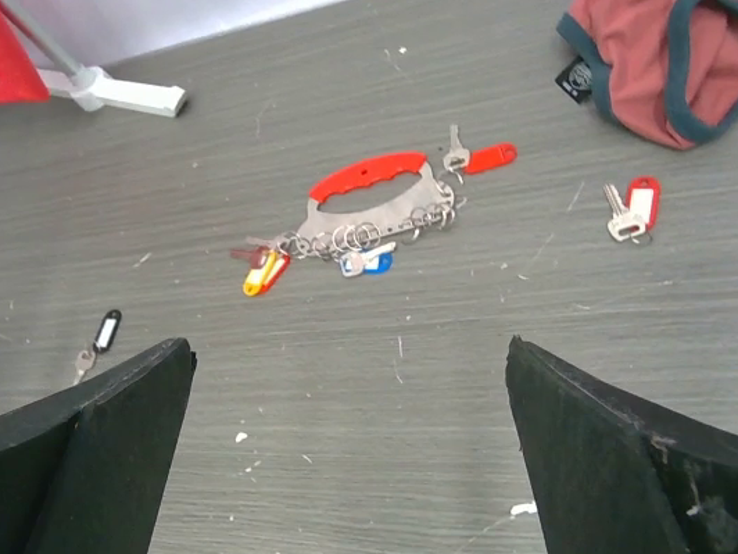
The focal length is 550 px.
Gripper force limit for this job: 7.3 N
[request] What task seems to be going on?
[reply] The gripper seems to be sorting tagged keys or putting them on a holder with rings.
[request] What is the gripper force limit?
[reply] 7.3 N
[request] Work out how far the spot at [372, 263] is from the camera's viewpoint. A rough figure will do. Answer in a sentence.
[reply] The camera sees the spot at [372, 263] at a depth of 0.48 metres.
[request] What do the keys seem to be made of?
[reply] Metal
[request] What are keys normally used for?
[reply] Opening and closing locks
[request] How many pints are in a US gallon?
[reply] 8 pints
